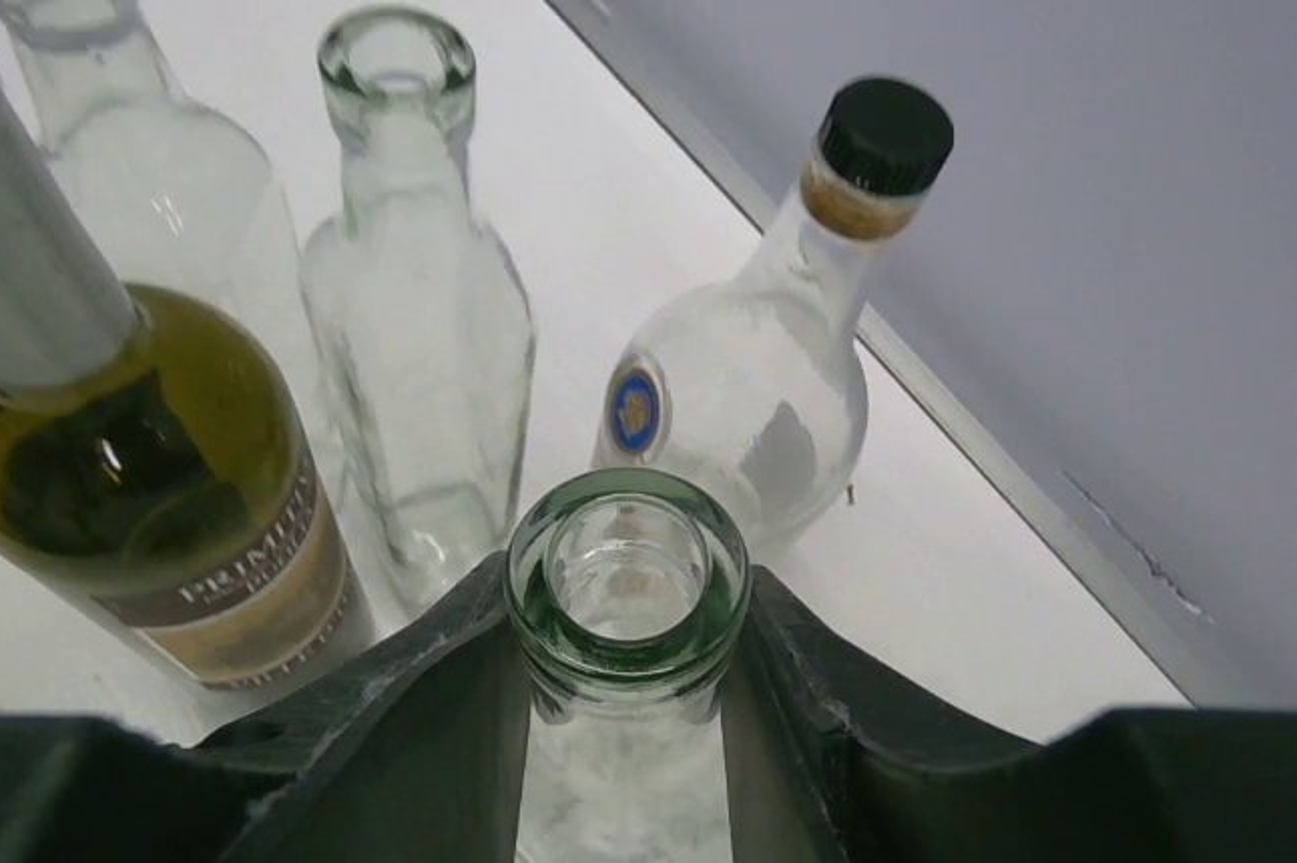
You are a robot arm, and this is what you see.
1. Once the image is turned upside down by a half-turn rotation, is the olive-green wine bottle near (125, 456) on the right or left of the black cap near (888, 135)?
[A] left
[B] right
B
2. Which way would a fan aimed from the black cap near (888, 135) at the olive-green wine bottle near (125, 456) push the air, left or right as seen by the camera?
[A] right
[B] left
B
